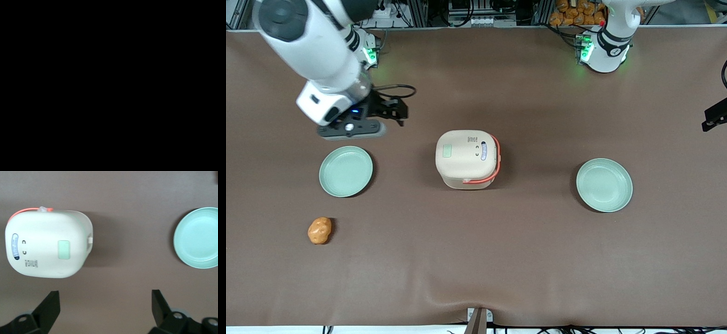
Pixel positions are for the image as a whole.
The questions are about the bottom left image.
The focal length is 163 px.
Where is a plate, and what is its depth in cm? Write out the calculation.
Position in the image: (206, 238)
Edges: (206, 207), (206, 268)
Size in the image = 268 - 207 = 61 px
Physical size ~ 20.0 cm
Distance from the camera = focal length * physical size / size in the image = 163 * 20.0 / 61 = 53.4 cm
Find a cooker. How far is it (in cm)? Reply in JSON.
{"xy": [48, 244], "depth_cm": 36.6}
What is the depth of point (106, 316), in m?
0.604
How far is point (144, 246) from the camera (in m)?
0.547
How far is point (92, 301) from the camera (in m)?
0.596
